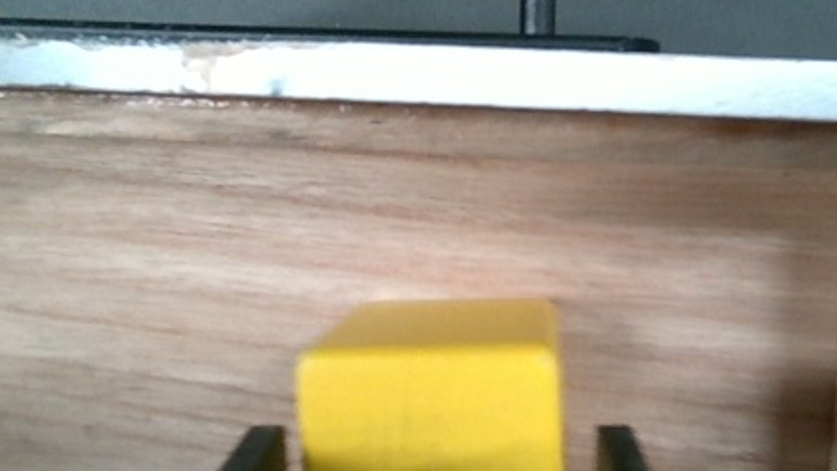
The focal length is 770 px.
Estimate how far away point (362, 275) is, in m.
0.192
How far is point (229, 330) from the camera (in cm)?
19.7
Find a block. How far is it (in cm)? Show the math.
Position in the image: (426, 400)
Opposite edges: (304, 457), (560, 450)
Size in pixels = sqrt((560 - 304)^2 + (457 - 450)^2) = 256 px
Real size ≈ 4.8 cm
Depth = focal length * real size / size in pixels = 770 * 4.8 / 256 = 14.4 cm
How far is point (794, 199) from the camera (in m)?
0.183
